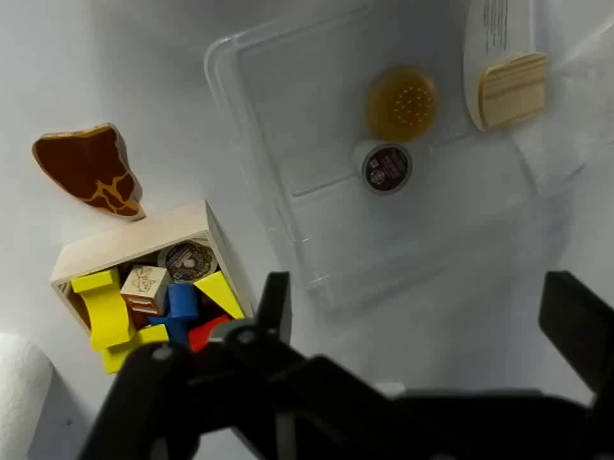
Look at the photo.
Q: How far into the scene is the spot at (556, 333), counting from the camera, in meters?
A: Maybe 0.147 meters.
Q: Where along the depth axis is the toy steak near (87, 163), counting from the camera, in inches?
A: 15.6 inches, roughly.
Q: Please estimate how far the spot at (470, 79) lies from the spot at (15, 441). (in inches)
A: ~20.2 inches
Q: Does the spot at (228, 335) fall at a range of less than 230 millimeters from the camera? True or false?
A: true
